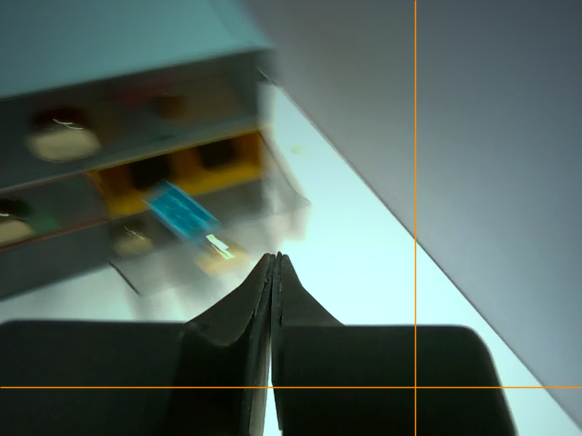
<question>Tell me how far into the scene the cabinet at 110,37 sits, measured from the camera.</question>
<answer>About 10.8 inches</answer>
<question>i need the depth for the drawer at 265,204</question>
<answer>About 18.9 inches</answer>
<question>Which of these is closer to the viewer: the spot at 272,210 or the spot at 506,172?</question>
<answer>The spot at 506,172</answer>
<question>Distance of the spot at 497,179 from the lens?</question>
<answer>About 12.6 inches</answer>
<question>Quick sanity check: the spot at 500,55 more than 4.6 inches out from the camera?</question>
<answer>Yes</answer>
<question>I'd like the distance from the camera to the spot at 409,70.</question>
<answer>About 13.9 inches</answer>
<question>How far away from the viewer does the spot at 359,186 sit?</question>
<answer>About 19.9 inches</answer>
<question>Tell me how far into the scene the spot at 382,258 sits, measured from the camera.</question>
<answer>About 17.5 inches</answer>
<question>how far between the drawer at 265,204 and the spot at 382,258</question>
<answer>About 6.6 inches</answer>
